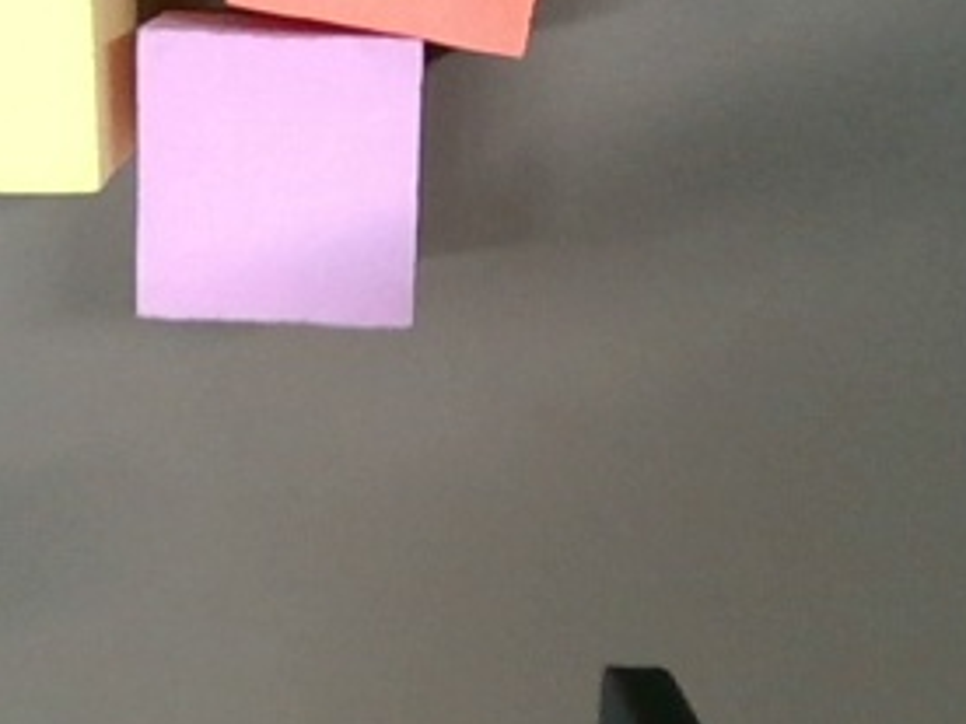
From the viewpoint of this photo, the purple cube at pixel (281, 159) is 28.7 cm away.
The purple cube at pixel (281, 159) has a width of 5.8 cm.
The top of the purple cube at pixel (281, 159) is 5.9 cm above the table.
